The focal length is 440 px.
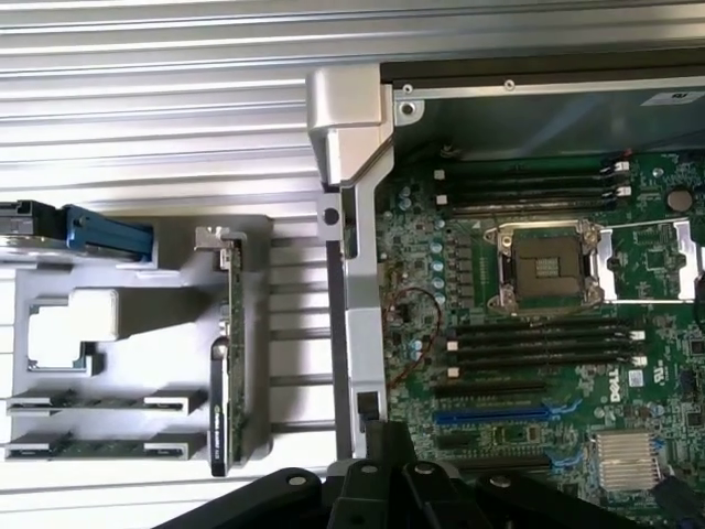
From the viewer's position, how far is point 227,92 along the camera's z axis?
1.265 ft

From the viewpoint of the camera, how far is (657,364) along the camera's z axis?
0.35 m

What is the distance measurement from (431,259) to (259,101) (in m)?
0.21

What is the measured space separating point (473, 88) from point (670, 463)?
0.35m

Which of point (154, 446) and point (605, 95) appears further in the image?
point (154, 446)

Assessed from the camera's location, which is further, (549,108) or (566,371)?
(566,371)

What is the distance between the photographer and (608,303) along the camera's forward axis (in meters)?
0.36

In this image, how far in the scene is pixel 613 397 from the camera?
35.4cm

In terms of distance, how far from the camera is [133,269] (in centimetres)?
34.7

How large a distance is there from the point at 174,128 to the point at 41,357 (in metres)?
0.22

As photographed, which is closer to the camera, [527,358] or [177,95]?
[527,358]

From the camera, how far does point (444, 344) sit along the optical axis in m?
0.35

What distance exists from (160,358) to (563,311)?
1.115ft

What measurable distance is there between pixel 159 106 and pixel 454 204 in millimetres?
275

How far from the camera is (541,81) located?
8.36 inches

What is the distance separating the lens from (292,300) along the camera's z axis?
378mm

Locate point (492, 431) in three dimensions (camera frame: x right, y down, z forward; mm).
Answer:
(116, 133, 353)

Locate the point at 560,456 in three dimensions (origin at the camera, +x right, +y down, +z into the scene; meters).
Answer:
(0.170, 0.152, 0.350)

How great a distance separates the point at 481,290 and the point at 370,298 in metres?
0.18

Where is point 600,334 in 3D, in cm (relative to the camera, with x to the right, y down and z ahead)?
(20.5, 5.3, 35.3)

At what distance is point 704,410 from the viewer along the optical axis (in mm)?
353

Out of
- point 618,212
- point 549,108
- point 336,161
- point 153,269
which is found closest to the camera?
point 336,161

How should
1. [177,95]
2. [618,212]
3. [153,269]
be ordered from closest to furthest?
1. [153,269]
2. [618,212]
3. [177,95]
